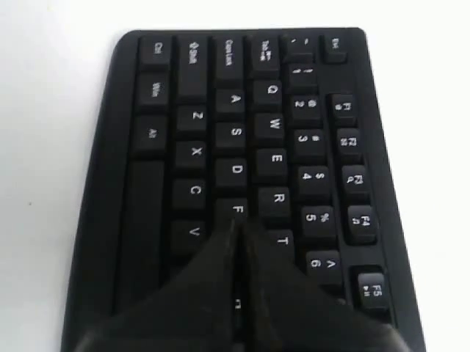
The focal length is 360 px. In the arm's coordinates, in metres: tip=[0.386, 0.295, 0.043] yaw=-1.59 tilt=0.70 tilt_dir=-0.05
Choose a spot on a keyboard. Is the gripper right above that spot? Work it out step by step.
Keyboard: at (224, 126)
Spot straight below the gripper: (234, 268)
Offset right in the image ≈ -0.006 m
Offset up in the image ≈ 0.067 m
Image right, in the arm's axes = (cos(yaw), sin(yaw)) = (cos(-1.59), sin(-1.59)) = (-0.019, -1.000)
Image up, in the arm's axes = (-sin(yaw), cos(yaw)) = (1.000, -0.019)
Move = offset right × image right + offset up × image up = -0.006 × (-0.019, -1.000) + 0.067 × (1.000, -0.019) = (0.067, 0.005) m
Target = tip + move = (0.386, 0.295) + (0.067, 0.005) = (0.453, 0.300) m
Distance to move = √(0.067² + 0.005²) = 0.067 m
Lined up (within 0.02 m)? 0.067 ≥ 0.02, so no
